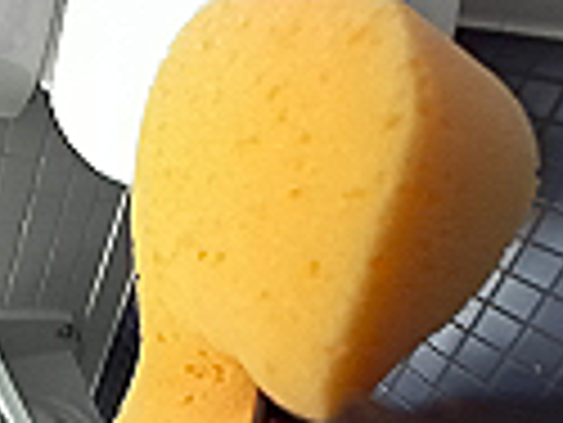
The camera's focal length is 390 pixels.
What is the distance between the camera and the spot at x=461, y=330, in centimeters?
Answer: Its depth is about 62.8 centimetres.
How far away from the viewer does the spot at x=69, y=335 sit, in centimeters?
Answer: Looks like 104.7 centimetres.
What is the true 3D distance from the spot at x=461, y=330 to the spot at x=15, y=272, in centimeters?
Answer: 96.3 centimetres
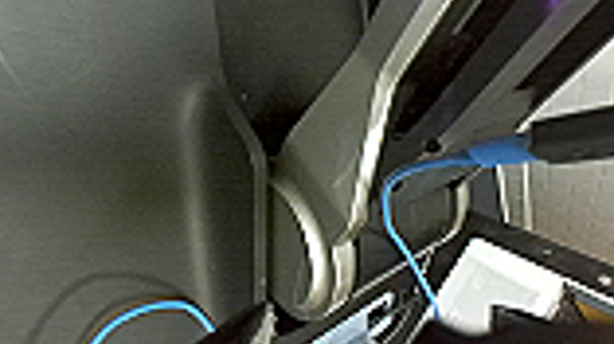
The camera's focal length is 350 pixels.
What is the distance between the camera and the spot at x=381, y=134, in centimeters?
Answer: Its depth is about 19.4 centimetres.
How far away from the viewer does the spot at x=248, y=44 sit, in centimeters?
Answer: Looks like 28.5 centimetres.
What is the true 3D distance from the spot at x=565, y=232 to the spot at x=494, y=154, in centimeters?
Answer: 188.5 centimetres
